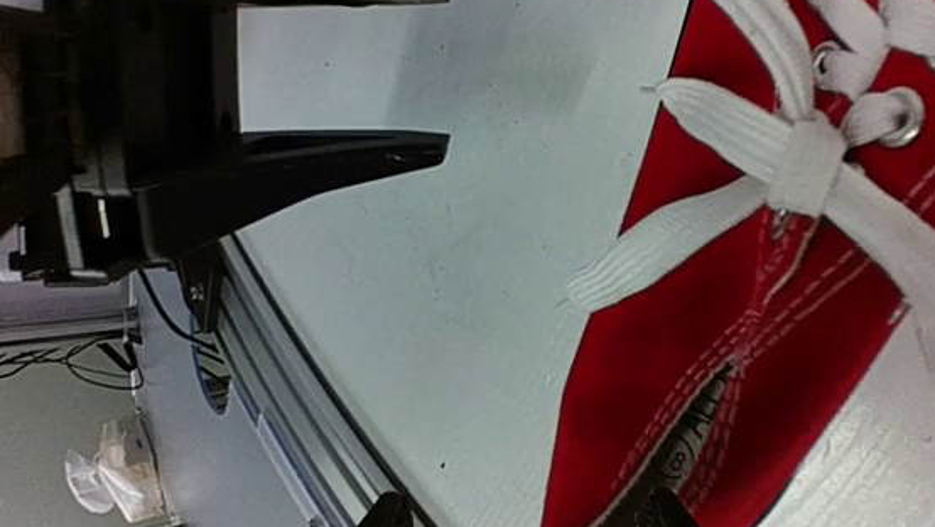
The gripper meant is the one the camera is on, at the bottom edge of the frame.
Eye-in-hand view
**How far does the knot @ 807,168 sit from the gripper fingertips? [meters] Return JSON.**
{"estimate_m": 0.073}

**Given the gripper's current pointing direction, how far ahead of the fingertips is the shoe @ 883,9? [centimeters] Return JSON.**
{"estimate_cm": 3.3}

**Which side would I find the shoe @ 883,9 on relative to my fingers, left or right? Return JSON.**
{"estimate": "right"}

